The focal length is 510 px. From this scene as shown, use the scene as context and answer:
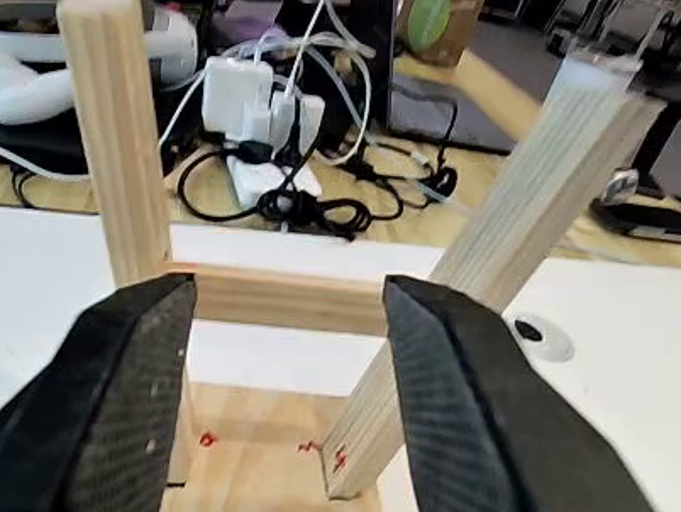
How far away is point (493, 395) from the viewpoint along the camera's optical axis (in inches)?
2.47

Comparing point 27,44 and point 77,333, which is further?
point 27,44

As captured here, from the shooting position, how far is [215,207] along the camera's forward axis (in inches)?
21.53

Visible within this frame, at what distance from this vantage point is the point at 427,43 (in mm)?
1286

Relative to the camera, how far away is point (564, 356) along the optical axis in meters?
0.485

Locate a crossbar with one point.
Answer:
[280,299]

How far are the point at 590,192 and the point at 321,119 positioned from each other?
499 millimetres

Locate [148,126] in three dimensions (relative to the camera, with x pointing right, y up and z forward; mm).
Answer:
(-62, 42, 161)

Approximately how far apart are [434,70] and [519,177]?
4.025 ft

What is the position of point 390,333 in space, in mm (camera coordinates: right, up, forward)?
(9, -15, 98)

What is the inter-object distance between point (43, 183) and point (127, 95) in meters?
0.422

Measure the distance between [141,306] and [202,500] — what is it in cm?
21.0

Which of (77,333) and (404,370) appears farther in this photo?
(404,370)

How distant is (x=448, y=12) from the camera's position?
1.250 m

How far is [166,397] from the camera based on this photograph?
0.261 feet

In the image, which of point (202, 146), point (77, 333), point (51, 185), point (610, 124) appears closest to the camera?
point (77, 333)

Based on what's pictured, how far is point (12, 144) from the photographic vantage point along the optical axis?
0.498 m

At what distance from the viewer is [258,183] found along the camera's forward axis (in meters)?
0.560
